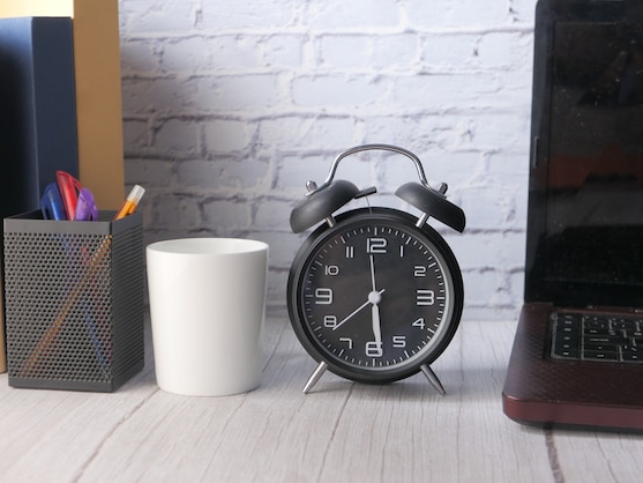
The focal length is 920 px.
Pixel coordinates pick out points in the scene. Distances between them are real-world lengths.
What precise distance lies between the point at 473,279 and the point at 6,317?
572 millimetres

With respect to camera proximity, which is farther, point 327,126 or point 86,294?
point 327,126

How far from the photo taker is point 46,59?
0.90 meters

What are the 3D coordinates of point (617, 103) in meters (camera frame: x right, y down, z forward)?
(0.30, -0.14, 0.95)

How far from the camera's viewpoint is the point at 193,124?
3.85 ft

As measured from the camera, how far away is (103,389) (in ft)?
2.80

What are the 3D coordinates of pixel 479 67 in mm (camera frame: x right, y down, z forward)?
(191, -210, 1116)

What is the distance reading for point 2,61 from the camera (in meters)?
0.91

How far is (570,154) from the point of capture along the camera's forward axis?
96 centimetres

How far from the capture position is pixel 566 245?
972mm

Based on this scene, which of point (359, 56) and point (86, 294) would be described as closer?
point (86, 294)

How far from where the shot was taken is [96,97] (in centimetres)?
95

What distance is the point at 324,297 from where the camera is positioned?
856 mm

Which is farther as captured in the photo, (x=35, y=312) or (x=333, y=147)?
(x=333, y=147)

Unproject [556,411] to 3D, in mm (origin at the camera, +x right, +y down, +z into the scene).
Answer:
(184, 133, 721)

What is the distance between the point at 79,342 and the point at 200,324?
0.12m

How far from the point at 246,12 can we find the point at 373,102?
0.19 metres

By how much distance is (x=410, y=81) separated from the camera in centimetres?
113

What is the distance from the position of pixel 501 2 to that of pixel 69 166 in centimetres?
54

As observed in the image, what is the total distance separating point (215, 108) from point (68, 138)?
28 centimetres

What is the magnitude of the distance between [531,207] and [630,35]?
0.65 ft
